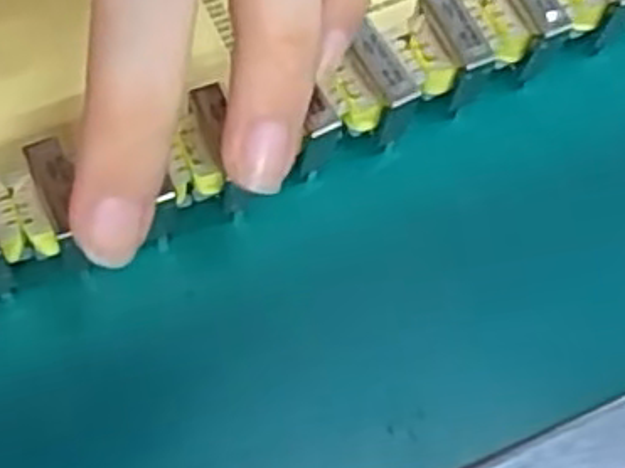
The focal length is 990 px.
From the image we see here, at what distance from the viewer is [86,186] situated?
0.151m

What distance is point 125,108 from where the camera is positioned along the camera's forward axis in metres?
0.147

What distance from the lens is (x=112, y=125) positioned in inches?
5.82

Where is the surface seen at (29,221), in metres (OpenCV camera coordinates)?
(-0.052, -0.002, 0.178)

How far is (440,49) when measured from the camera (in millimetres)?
200

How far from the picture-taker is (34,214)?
17.8 centimetres

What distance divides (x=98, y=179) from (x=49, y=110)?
0.060 m

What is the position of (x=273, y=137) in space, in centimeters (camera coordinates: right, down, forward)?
(-0.6, -1.5, 15.9)

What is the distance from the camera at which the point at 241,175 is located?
0.159 metres

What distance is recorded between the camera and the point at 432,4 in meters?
0.201

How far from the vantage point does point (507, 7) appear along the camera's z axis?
8.08 inches

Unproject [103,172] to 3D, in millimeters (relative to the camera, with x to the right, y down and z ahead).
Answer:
(-32, -9, 150)

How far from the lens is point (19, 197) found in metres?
0.179
